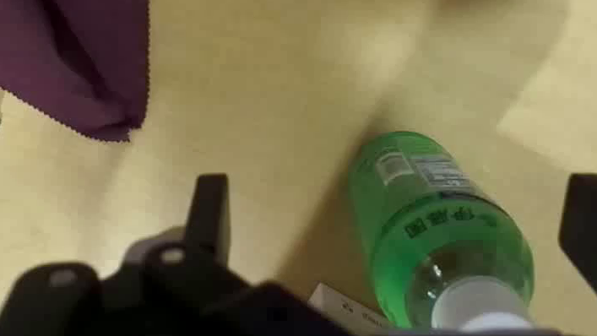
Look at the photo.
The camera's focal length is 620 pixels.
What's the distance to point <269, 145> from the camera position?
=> Approx. 15.7 inches.
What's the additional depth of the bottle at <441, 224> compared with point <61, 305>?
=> Approx. 6.1 inches.
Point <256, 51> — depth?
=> Approx. 15.1 inches.
